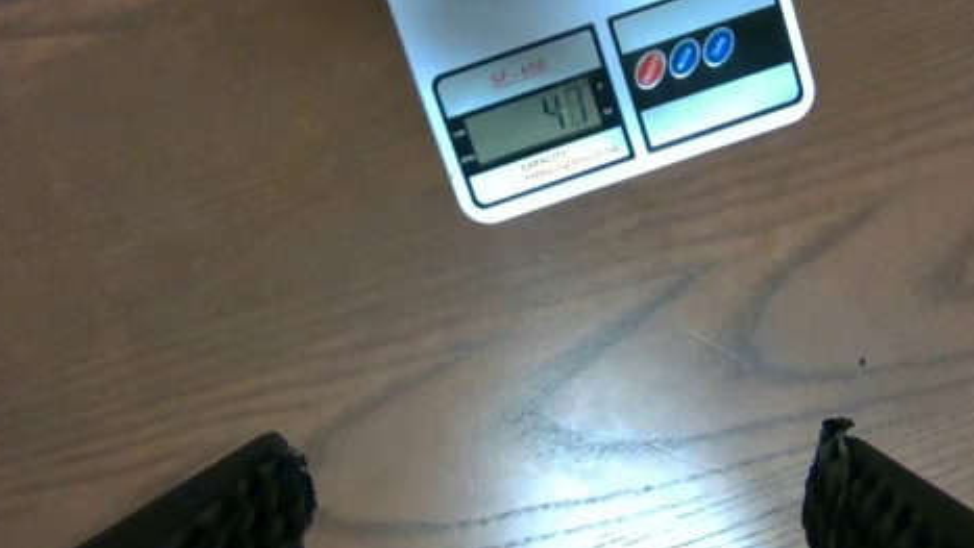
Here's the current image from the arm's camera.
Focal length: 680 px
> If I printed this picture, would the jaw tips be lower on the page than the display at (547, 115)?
Yes
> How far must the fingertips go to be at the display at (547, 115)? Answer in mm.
Approximately 192 millimetres
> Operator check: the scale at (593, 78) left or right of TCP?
Right
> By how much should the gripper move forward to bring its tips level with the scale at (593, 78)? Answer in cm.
Approximately 19.8 centimetres
